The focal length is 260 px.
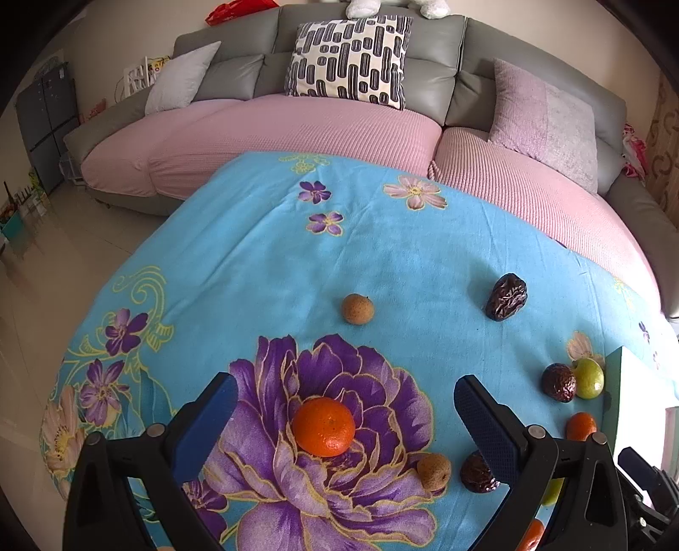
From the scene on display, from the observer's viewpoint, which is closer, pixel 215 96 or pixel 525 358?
pixel 525 358

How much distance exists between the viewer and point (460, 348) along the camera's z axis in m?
0.204

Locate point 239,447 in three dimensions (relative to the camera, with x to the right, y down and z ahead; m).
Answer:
(-0.072, 0.102, 0.148)

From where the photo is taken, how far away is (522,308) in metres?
0.234

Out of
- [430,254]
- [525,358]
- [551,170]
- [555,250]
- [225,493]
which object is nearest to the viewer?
[225,493]

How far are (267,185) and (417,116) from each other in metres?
0.639

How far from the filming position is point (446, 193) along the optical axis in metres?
0.332

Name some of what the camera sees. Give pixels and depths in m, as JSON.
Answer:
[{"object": "mandarin", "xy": [323, 427], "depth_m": 0.140}, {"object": "blue cloth", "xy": [381, 254], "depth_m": 0.258}]

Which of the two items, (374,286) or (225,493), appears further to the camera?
(374,286)

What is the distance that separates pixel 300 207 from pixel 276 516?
0.989ft

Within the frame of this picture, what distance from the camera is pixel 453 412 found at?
17.1 cm

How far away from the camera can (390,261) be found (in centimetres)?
25.3

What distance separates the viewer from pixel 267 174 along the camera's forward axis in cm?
32.9

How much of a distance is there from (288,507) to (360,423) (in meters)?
0.079

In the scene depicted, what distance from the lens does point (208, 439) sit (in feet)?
0.244

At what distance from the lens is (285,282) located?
22.9cm

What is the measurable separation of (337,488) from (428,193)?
0.355 metres

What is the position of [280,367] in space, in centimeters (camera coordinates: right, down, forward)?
(-4.7, 5.1, 18.4)
